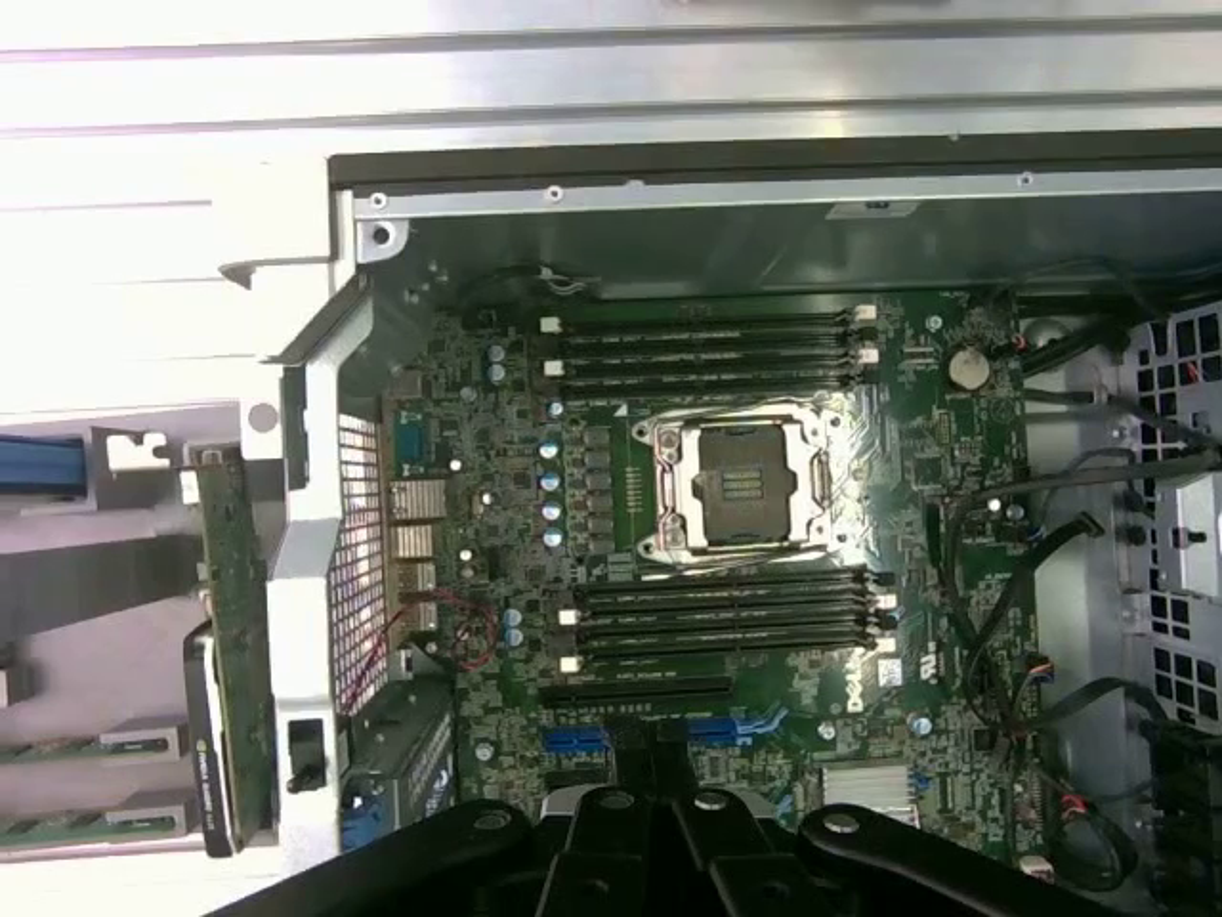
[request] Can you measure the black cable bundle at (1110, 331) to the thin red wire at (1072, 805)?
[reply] ~23.5 cm
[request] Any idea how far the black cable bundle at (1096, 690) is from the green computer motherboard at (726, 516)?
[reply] ~20.1 cm
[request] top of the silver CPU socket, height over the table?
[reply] ~1.9 cm
